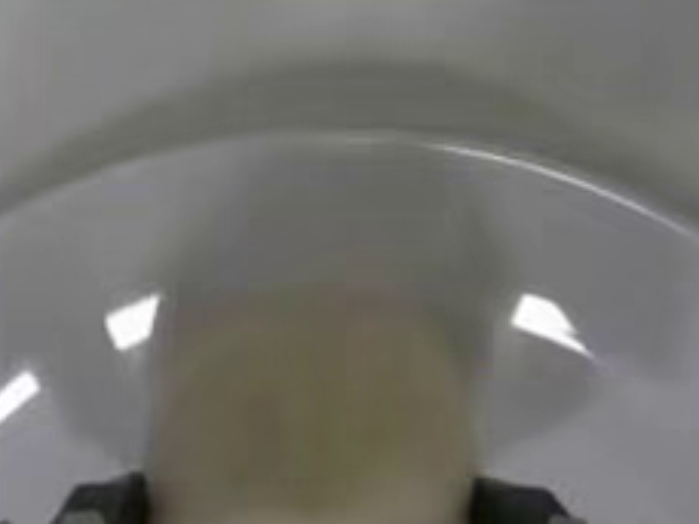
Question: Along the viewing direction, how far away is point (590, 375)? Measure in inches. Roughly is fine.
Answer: approx. 10 in

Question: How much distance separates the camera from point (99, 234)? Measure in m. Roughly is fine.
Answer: approx. 0.22 m

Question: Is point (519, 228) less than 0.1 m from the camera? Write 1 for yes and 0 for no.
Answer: 0

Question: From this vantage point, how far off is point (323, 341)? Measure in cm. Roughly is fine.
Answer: approx. 23 cm

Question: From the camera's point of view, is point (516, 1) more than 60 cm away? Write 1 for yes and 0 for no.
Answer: 0

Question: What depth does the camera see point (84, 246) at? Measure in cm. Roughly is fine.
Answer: approx. 22 cm

